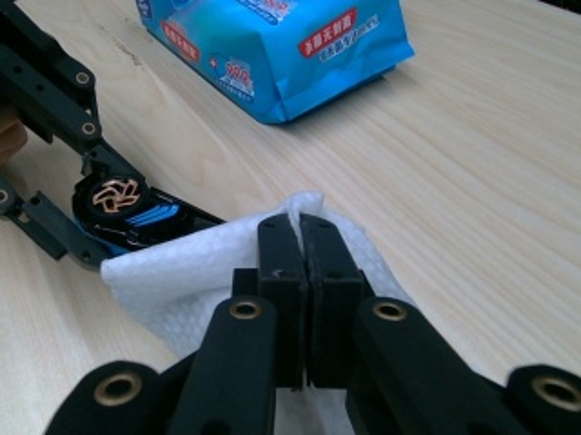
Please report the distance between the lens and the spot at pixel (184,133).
254mm.
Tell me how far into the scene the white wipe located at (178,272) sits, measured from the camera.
93mm.
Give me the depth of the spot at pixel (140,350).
164mm.
